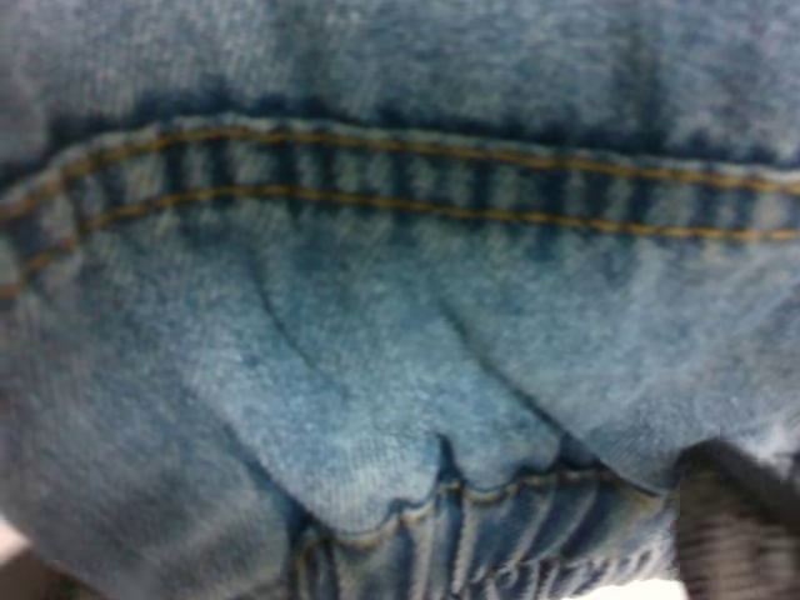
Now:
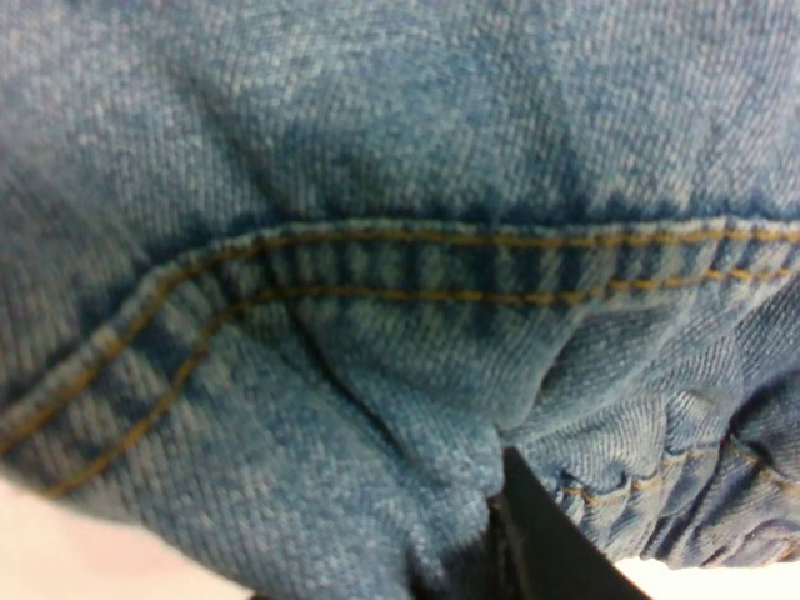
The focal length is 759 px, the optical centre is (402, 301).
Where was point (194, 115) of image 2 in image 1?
out of view
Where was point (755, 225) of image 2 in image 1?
out of view
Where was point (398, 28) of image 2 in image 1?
out of view
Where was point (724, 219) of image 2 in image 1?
out of view
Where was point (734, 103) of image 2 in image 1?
out of view
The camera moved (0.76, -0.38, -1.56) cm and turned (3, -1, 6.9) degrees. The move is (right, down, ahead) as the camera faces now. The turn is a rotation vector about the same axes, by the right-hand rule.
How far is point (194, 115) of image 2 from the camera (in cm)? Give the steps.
Same point in image 1: out of view, so can't triangulate
Depth ~ 8.8 cm
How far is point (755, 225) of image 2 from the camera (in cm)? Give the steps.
Same point in image 1: out of view, so can't triangulate
Depth ~ 9.8 cm
